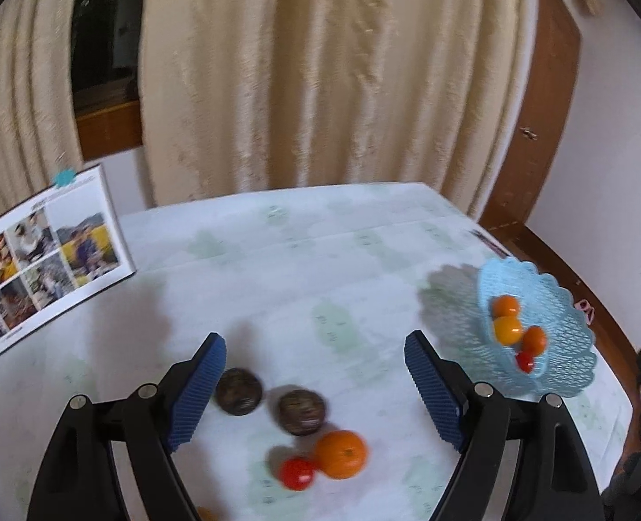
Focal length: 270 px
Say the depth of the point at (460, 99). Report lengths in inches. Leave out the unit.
26.1

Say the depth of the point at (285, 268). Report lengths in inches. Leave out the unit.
12.9

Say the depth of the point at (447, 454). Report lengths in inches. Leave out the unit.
6.8

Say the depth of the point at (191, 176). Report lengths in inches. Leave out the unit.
22.4

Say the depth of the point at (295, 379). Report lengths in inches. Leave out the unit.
8.8

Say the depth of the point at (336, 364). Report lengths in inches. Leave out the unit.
9.4

